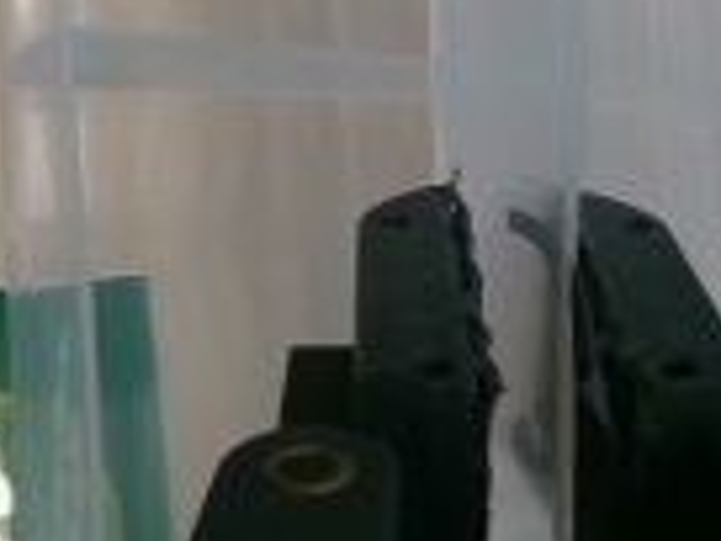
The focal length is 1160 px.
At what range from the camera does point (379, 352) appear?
82mm

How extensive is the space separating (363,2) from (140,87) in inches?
2.74

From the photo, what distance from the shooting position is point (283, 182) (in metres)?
0.294

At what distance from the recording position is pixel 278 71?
0.295 m

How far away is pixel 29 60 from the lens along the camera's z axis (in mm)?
271

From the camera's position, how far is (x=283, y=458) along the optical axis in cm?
7.4

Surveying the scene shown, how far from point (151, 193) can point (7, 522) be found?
0.107 metres

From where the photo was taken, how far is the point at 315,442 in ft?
0.245

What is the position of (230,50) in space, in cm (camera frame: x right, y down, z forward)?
(-3.2, -5.5, 28.8)

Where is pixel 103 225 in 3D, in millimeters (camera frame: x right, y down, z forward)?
(-60, -11, 271)

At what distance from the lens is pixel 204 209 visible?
0.926 ft

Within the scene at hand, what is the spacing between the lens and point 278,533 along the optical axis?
67mm

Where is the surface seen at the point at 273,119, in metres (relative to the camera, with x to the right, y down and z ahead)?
(-0.022, -0.039, 0.293)

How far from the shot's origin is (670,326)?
0.273 feet
